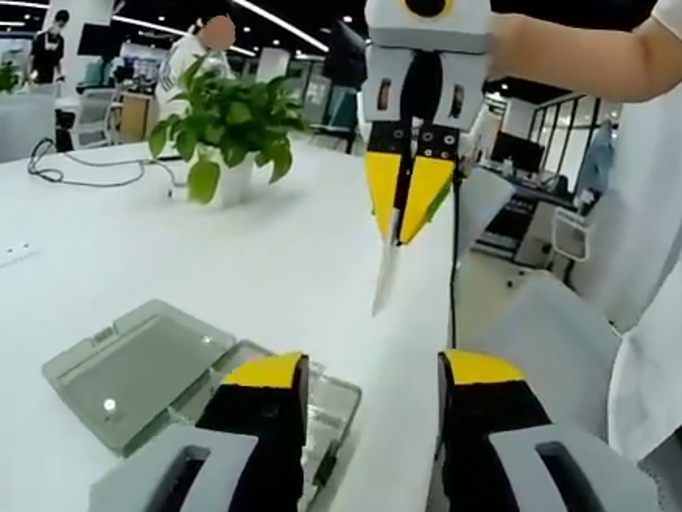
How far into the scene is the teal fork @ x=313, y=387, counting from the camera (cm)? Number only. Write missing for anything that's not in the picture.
missing
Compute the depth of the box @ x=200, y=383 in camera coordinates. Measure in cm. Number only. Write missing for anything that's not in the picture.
23
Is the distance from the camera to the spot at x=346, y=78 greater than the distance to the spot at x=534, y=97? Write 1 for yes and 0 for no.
0
